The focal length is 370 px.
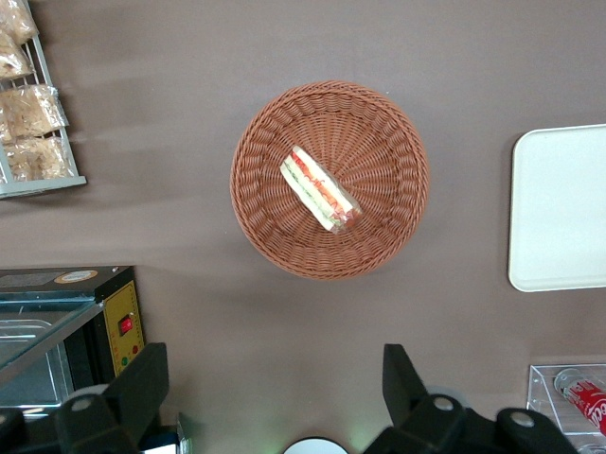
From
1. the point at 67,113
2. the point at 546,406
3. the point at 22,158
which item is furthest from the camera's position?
the point at 546,406

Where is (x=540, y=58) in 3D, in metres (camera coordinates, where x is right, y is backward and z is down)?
(0.351, -0.546, -0.260)

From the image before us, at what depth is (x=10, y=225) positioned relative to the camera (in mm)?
638

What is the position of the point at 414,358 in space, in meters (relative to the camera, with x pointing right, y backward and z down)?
(0.197, -0.662, 0.230)

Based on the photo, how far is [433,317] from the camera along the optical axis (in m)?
0.643

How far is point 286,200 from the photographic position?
1.948ft

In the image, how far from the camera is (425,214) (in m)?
0.604

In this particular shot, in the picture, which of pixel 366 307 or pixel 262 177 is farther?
pixel 366 307

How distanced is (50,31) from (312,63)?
0.409m

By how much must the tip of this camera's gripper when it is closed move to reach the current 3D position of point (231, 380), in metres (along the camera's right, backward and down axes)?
(-0.127, -0.524, 0.227)

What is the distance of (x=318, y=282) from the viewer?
63.7 centimetres

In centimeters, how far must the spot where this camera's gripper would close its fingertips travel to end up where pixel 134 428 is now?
6.3

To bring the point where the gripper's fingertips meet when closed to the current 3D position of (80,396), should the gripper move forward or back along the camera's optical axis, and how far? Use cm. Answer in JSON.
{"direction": "back", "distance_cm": 5.6}

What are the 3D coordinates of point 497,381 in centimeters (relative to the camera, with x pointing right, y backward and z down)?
(35.0, -66.5, 27.3)

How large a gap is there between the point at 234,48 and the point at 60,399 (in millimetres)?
602

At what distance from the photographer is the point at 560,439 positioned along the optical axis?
89 millimetres

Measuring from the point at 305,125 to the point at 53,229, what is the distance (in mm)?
473

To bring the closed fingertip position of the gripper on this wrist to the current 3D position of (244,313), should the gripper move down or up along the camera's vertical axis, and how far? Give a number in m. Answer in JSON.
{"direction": "down", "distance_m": 0.094}

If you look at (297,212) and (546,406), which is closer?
(297,212)

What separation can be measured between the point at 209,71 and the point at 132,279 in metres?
0.371

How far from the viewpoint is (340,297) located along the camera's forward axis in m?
0.642

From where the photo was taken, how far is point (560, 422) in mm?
676

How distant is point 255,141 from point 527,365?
61.5 centimetres

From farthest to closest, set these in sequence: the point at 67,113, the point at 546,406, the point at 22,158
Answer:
the point at 546,406 > the point at 67,113 > the point at 22,158

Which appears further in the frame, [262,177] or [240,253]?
[240,253]

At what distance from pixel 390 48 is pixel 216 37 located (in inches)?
10.46

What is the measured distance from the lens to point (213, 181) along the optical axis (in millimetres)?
606
